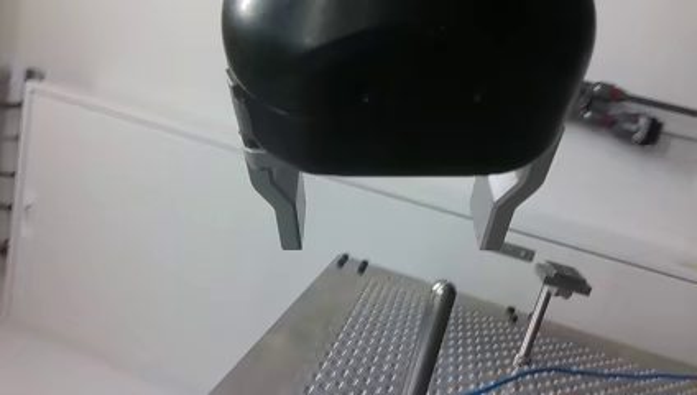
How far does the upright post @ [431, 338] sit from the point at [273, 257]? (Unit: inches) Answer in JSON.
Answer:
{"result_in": 42.0}
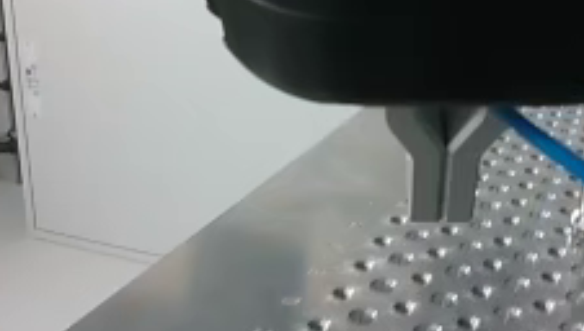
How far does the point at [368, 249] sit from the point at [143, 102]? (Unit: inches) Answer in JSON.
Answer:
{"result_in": 51.4}
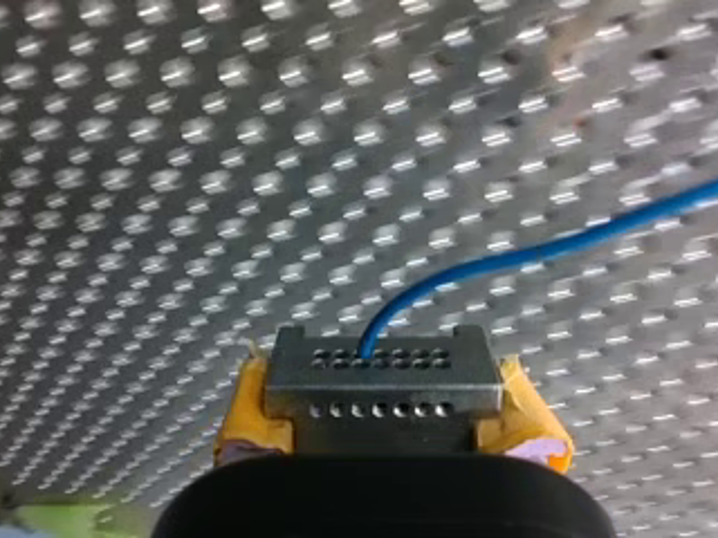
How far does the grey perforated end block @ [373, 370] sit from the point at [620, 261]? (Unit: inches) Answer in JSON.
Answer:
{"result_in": 4.9}
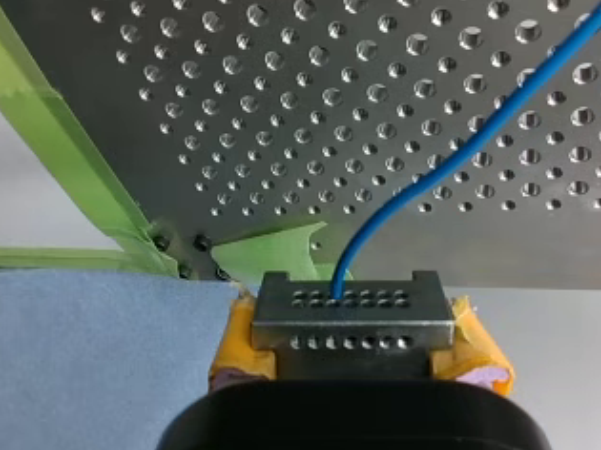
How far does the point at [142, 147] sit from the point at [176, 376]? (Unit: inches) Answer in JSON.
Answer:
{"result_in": 10.6}
